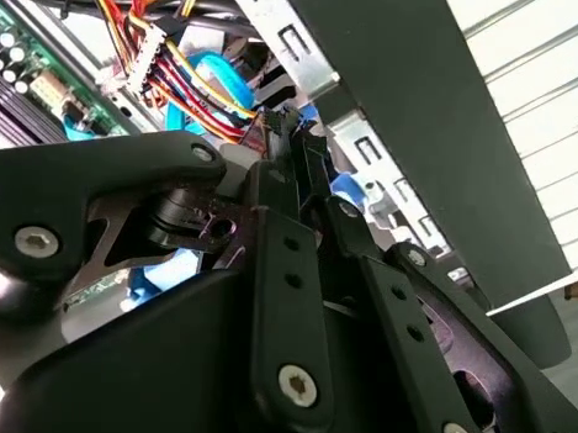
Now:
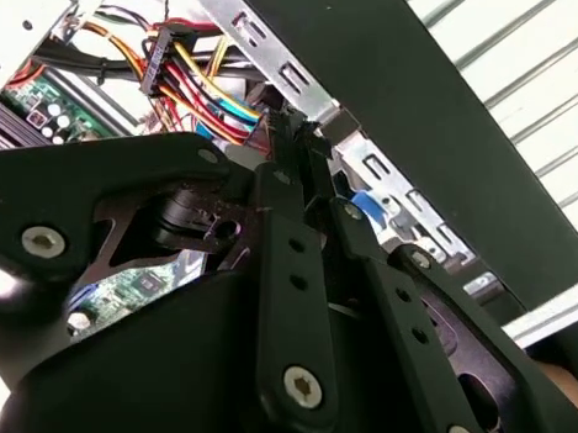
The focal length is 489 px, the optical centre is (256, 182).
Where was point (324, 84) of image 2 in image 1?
[328, 55]
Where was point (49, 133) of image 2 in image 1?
[0, 66]
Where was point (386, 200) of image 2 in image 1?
[370, 185]
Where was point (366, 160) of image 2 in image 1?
[358, 143]
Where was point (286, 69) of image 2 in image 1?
[287, 32]
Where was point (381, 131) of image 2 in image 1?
[381, 114]
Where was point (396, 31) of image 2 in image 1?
[417, 5]
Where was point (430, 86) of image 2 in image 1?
[442, 72]
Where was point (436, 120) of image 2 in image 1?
[441, 109]
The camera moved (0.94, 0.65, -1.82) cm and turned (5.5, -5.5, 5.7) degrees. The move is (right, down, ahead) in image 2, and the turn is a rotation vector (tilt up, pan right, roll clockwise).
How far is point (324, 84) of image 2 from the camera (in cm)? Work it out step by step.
Match in image 1: (328, 55)
Lens distortion: small
With the camera's turn undone = (328, 55) rotated by (-5.5, 5.5, -5.7) degrees = (364, 93)
Disparity in x = 364 − 324 = 40 px
Pixels from centre = 364 − 256 = 108 px
Depth = (focal length × move right − pixels from centre × move ahead) ÷ disparity = (489 × 0.94 − 108 × (-1.82)) ÷ 40 = (459.66 − (-196.56)) ÷ 40 = 656.22 ÷ 40 = 16.4 cm
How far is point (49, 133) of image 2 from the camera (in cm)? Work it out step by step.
Match in image 1: (0, 66)
Lens distortion: small
With the camera's turn undone = (0, 66) rotated by (-5.5, 5.5, -5.7) degrees = (53, 141)
Disparity in y = 141 − 133 = 8 px, too small to triangulate
Estimated depth ≈ 33.6 cm
